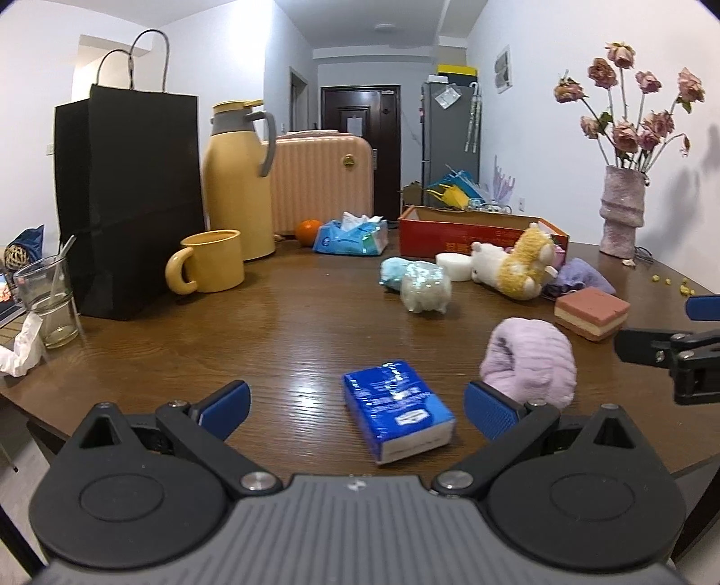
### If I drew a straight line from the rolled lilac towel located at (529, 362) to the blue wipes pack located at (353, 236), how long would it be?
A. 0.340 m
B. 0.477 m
B

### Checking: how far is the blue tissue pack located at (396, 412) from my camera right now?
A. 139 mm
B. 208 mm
B

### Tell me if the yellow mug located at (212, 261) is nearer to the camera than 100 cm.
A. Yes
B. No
A

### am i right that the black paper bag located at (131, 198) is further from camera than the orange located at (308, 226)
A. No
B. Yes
A

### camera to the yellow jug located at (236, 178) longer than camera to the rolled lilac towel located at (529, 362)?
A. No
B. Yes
B

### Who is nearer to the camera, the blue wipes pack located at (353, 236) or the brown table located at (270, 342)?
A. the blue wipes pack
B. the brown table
B

